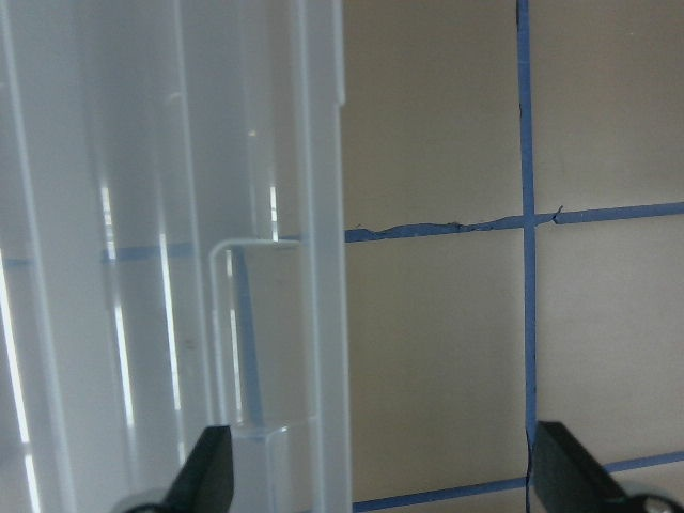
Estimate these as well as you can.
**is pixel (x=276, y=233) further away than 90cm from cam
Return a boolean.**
false

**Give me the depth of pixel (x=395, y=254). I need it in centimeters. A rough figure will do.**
40cm

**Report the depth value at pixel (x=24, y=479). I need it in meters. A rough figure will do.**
0.39m

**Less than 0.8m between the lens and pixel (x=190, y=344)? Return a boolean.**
true

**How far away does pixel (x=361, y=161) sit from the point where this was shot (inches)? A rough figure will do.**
15in

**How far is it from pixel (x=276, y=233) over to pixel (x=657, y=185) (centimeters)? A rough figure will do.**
33cm

